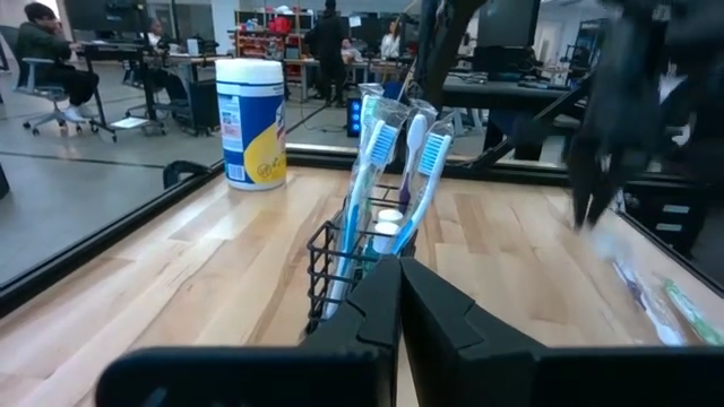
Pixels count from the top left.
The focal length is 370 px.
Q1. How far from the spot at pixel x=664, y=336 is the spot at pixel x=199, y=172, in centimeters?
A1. 74.0 centimeters

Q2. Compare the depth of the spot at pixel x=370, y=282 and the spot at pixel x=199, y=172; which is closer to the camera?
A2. The spot at pixel x=370, y=282

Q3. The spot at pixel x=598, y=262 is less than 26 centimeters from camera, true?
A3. No

